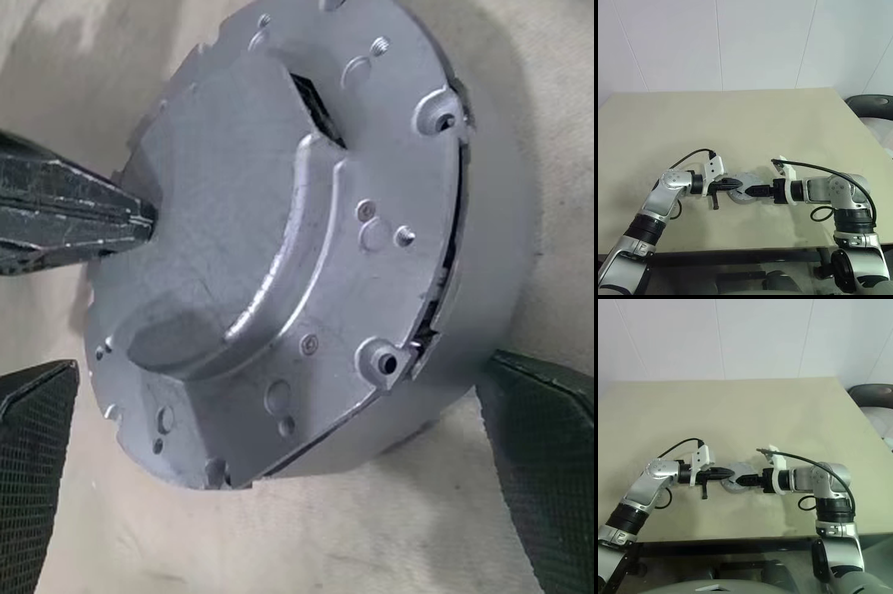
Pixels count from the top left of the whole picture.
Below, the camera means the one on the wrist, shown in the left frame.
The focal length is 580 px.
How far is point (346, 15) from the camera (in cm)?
9.6
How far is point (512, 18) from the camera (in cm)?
10.0
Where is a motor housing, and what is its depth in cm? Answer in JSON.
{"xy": [449, 291], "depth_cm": 7.8}
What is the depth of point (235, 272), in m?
0.100
